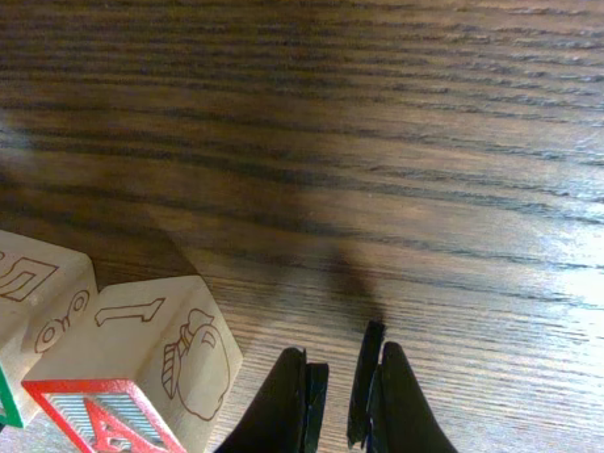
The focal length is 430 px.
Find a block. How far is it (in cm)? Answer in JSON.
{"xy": [129, 385], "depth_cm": 8.0}
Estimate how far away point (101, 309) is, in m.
0.101
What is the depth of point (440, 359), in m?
0.101
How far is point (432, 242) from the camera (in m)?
0.085
